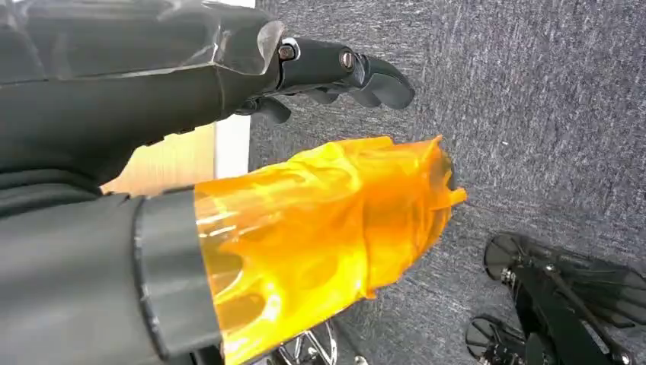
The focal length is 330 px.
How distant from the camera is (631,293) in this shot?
43.0cm

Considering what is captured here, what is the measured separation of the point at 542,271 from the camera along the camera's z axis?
46.9cm

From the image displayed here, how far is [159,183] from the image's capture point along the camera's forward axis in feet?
2.842
